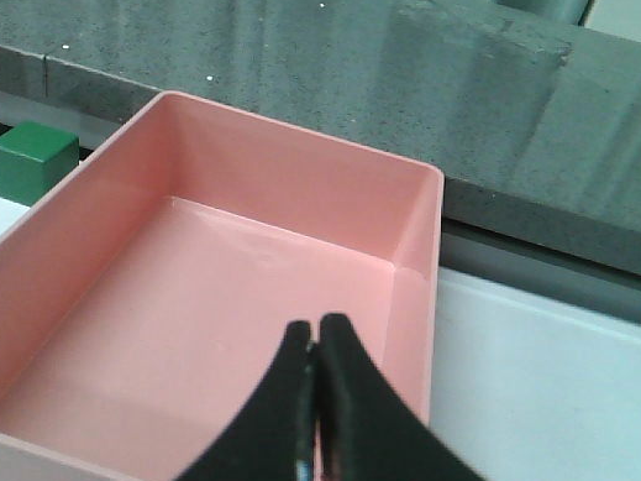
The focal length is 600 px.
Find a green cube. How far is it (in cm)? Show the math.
Pixel: (33, 155)
Edge pixels: (19, 201), (41, 125)
Span in the image = √((41 - 19)² + (201 - 125)²) = 79 px
Physical span ≈ 6.5 cm
Distance from the camera = focal length × physical span / span in the image = 600 × 6.5 / 79 = 49.4 cm
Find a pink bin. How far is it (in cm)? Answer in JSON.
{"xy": [101, 341], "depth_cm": 40.4}
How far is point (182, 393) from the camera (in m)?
0.38
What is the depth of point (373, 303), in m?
0.49
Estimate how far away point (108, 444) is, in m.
0.35
